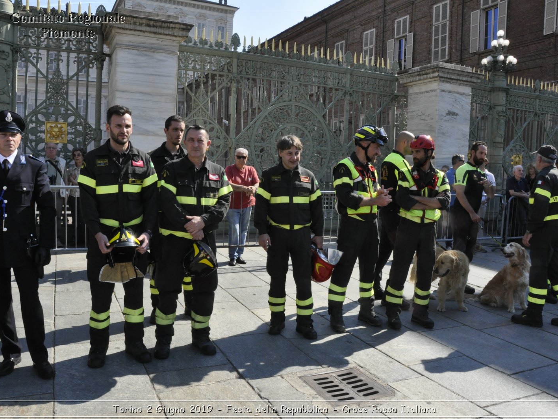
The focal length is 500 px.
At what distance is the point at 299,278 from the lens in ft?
16.9

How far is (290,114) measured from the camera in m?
11.0

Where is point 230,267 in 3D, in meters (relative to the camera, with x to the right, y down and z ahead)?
(-0.78, 0.94, 8.13)

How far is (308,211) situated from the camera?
5.18 m

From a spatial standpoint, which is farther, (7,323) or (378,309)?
(378,309)

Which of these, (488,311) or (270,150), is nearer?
(488,311)

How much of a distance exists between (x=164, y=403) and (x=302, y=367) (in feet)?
4.23

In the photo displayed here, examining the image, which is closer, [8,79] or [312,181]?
[312,181]

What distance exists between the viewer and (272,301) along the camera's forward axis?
5148 mm

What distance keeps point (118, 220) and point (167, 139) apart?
144 cm

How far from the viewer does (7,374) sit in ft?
12.9

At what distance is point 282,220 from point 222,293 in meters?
1.99

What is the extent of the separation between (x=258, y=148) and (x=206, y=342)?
6623 mm

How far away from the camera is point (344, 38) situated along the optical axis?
30.7 metres

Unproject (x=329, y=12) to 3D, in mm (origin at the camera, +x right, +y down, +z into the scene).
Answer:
(3081, -12114, 30871)

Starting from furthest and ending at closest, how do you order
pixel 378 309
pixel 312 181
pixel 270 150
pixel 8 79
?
pixel 270 150, pixel 8 79, pixel 378 309, pixel 312 181

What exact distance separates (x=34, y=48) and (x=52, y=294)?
509 centimetres

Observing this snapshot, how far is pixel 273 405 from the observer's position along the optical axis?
367 cm

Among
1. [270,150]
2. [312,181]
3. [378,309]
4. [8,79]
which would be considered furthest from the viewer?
[270,150]

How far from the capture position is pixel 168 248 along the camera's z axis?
179 inches

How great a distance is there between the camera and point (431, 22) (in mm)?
26365

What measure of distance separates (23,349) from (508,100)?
13933mm

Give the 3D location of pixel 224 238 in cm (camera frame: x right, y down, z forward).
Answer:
(-119, 64, 1091)
